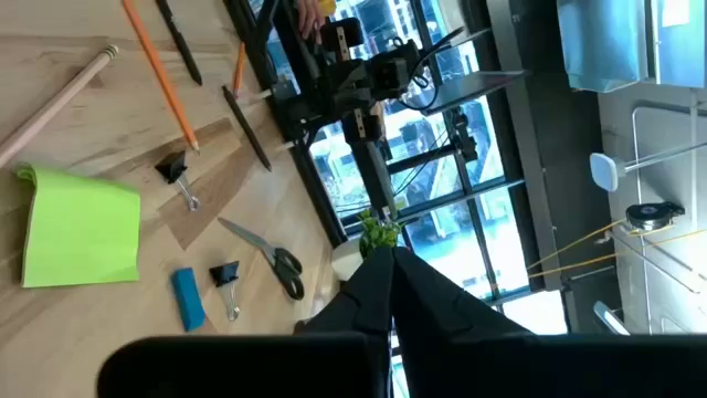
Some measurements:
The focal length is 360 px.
- lateral move to align with the scissors at pixel <283, 261> (cm; use signs: + is right): -11.9
- measured fingertip distance to the blue eraser at pixel <192, 313> (cm): 24.0
- the scissors at pixel <283, 261> up/down offset (gripper frame) (cm; count down as positive): +20.4
- jaw tips to the scissors at pixel <283, 261> forward along the gripper's axis (cm): 34.6
